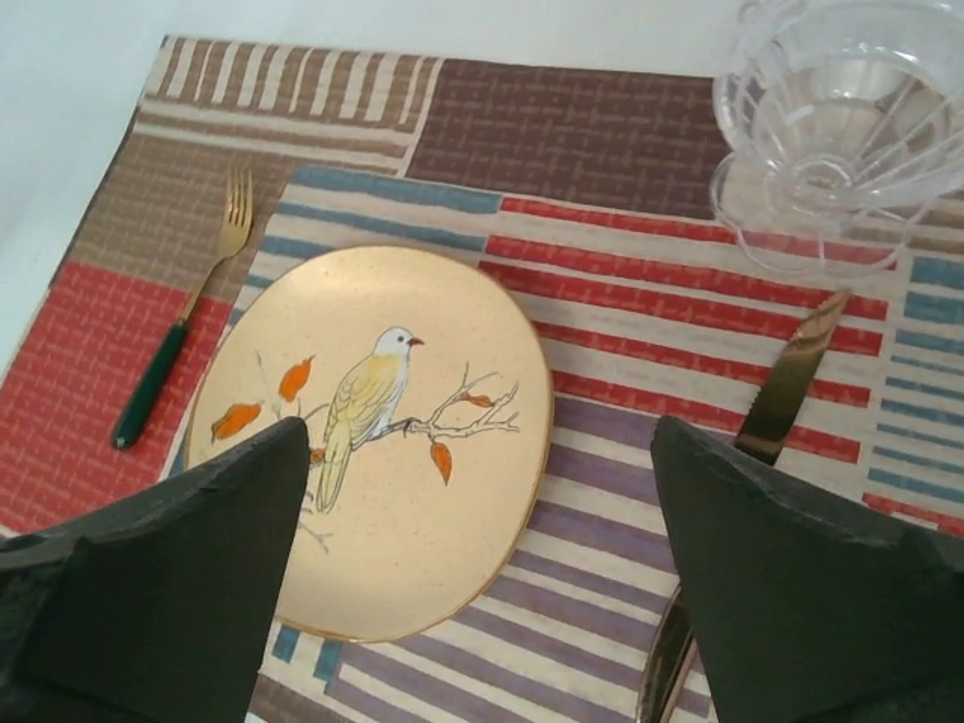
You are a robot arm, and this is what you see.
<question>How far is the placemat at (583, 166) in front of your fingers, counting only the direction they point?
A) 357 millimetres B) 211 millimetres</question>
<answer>B</answer>
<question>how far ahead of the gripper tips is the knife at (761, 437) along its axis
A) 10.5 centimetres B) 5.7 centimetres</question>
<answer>B</answer>
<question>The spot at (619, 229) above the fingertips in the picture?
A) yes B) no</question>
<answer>A</answer>
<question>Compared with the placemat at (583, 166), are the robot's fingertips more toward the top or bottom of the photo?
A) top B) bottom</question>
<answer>B</answer>
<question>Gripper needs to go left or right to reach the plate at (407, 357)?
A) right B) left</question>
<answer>B</answer>
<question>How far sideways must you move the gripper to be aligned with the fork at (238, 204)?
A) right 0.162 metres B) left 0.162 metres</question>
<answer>B</answer>
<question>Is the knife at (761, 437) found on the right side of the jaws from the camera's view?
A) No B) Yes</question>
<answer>B</answer>
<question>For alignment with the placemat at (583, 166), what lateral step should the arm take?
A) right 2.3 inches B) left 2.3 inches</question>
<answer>A</answer>
